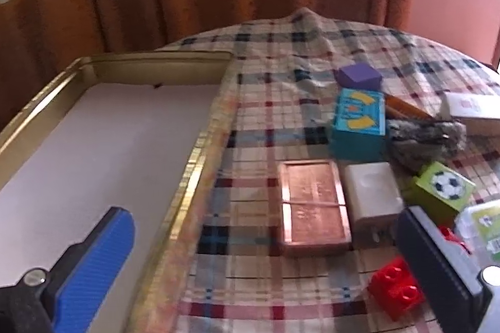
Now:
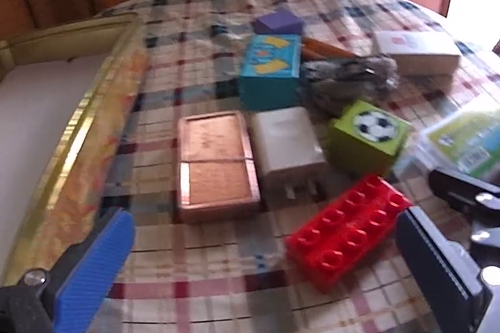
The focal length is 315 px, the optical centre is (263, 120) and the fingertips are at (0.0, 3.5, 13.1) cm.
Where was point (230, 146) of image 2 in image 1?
[326, 192]
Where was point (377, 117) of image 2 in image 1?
[449, 178]
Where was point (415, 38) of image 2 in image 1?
[480, 102]
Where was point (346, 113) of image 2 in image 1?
[425, 172]
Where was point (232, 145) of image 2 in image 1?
[328, 192]
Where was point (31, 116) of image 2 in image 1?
[116, 135]
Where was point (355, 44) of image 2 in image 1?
[426, 102]
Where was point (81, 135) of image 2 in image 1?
[197, 172]
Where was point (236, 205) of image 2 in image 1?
[332, 244]
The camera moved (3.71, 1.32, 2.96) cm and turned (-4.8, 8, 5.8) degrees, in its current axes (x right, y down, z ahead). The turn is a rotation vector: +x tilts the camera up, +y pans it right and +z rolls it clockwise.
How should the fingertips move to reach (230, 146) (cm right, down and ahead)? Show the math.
Match in image 1: (326, 192)
Lens distortion: small
Without the rotation = (326, 192) rotated by (4.8, -8, -5.8) degrees = (286, 159)
Shift in x = 286 − 230 = 56 px
Pixels from centre = 286 − 263 = 23 px
Depth = (focal length × move right − pixels from centre × move ahead) ÷ shift = (315 × 3.71 − 23 × 2.96) ÷ 56 = (1168.65 − 68.08) ÷ 56 = 1100.57 ÷ 56 = 19.7 cm
Right of the camera = (x − centre x) × depth ÷ focal length = (230 − 263) × 19.7 ÷ 315 = -2.1 cm
Down from the camera = (y − centre y) × depth ÷ focal length = (146 − 120) × 19.7 ÷ 315 = 1.6 cm
From the fingertips = (right, down, depth) − fingertips = (-2.1, 1.6, 19.7) − (0.0, 3.5, 13.1) = (-2.1, -1.9, 6.6) cm
Between the fingers? no
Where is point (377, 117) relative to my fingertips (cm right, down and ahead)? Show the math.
Match in image 1: (449, 178)
Lens distortion: too large to triangulate
Estimated depth ≈ 17.8 cm
Right of the camera ≈ 6.8 cm
Down from the camera ≈ -0.1 cm
From the fingertips = (right, down, depth) − fingertips = (6.8, -0.1, 17.8) − (0.0, 3.5, 13.1) = (6.8, -3.6, 4.7) cm
Between the fingers? no
